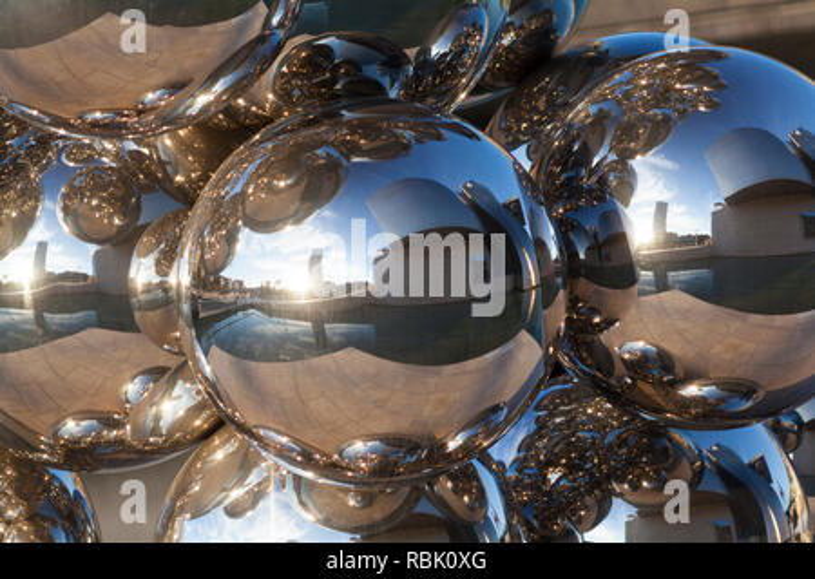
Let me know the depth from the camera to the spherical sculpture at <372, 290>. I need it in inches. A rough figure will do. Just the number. 131
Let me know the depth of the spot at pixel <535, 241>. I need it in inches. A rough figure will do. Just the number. 141
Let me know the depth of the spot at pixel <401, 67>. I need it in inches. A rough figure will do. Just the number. 158
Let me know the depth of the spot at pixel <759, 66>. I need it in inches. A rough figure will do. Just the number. 157
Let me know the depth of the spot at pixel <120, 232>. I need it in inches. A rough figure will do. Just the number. 164
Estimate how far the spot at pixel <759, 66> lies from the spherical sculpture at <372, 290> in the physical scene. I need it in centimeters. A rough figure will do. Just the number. 149
